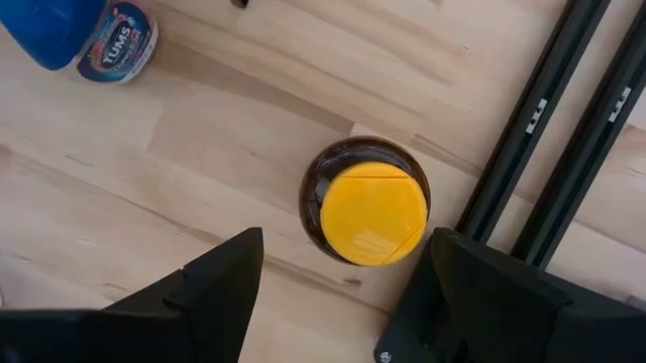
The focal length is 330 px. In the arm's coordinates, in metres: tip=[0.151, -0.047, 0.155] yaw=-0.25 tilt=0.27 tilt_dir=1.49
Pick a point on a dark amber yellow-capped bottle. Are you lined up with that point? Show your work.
Dark amber yellow-capped bottle: pixel (364, 187)
Spot straight below the gripper: (348, 216)
Offset right in the image ~ 0.007 m
Offset up in the image ~ 0.013 m
Image right, in the arm's axes = (cos(yaw), sin(yaw)) = (cos(-0.25), sin(-0.25)) = (0.969, -0.247)
Image up, in the arm's axes = (-sin(yaw), cos(yaw)) = (0.247, 0.969)
Move = offset right * image right + offset up * image up = 0.007 * (0.969, -0.247) + 0.013 * (0.247, 0.969) = (0.010, 0.011) m
New position = tip + move = (0.151, -0.047) + (0.010, 0.011) = (0.161, -0.036) m
Distance to move = sqrt(0.010**2 + 0.011**2) = 0.015 m
Lined up (within 0.02 m)? 0.015 < 0.02, so yes
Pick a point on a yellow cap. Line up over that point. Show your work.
Yellow cap: pixel (373, 211)
Spot straight below the gripper: (348, 216)
Offset right in the image ~ 0.011 m
Offset up in the image ~ 0.002 m
Image right, in the arm's axes = (cos(yaw), sin(yaw)) = (cos(-0.25), sin(-0.25)) = (0.969, -0.247)
Image up, in the arm's axes = (-sin(yaw), cos(yaw)) = (0.247, 0.969)
Move = offset right * image right + offset up * image up = 0.011 * (0.969, -0.247) + 0.002 * (0.247, 0.969) = (0.011, -0.001) m
New position = tip + move = (0.151, -0.047) + (0.011, -0.001) = (0.162, -0.048) m
Distance to move = sqrt(0.011**2 + (-0.001)**2) = 0.011 m
Lined up already (within 0.02 m)? 0.011 < 0.02, so yes
